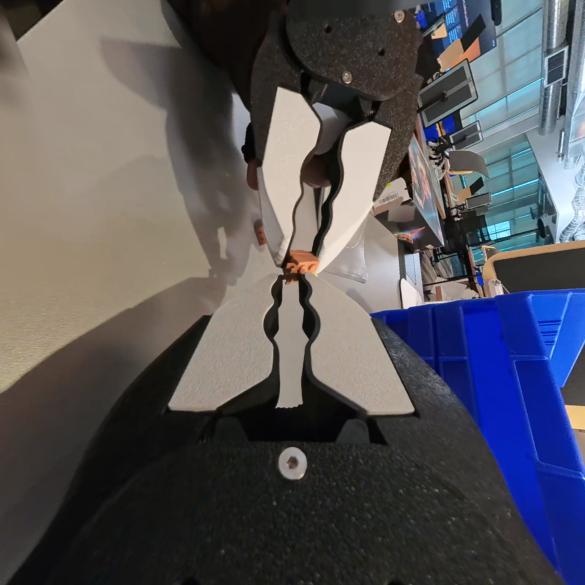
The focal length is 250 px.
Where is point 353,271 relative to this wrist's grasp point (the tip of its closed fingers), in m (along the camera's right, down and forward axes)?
(0.092, -0.023, 0.225)

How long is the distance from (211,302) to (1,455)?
114 millimetres

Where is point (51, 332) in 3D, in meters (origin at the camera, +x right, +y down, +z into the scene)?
(-0.111, 0.019, 0.113)

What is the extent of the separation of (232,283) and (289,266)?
0.074 m

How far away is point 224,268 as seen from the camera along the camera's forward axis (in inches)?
7.58

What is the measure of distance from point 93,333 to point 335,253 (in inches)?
5.45

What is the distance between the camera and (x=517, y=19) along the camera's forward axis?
4.745m

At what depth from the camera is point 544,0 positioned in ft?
14.709

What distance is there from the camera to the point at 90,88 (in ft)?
0.473

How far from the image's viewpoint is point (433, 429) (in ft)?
0.198

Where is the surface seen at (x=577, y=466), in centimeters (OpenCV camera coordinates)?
(17.7, 10.8, 15.2)

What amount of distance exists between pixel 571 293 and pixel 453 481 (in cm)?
26.6

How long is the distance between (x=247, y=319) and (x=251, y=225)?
0.151m

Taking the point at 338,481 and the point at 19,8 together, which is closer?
the point at 338,481

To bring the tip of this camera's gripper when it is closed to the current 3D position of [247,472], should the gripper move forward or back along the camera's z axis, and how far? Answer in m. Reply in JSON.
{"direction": "back", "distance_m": 0.096}

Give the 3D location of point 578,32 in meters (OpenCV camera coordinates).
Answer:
(4.541, -4.134, 3.901)

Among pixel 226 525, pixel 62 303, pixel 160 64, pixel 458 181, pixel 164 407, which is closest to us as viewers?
pixel 226 525

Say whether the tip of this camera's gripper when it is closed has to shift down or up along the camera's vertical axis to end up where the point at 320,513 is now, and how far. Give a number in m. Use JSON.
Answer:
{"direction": "down", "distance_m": 0.048}

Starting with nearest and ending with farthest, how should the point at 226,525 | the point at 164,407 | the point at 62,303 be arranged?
the point at 226,525 < the point at 164,407 < the point at 62,303

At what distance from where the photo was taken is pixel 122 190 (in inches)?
5.79

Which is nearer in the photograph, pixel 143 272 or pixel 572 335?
pixel 143 272

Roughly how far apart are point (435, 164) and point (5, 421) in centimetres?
320.9

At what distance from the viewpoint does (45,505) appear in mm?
102

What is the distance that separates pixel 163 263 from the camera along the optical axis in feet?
0.517

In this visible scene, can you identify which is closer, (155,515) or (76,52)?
(155,515)

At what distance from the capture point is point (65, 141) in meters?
0.131

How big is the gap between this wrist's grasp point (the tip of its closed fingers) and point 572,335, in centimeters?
32.0
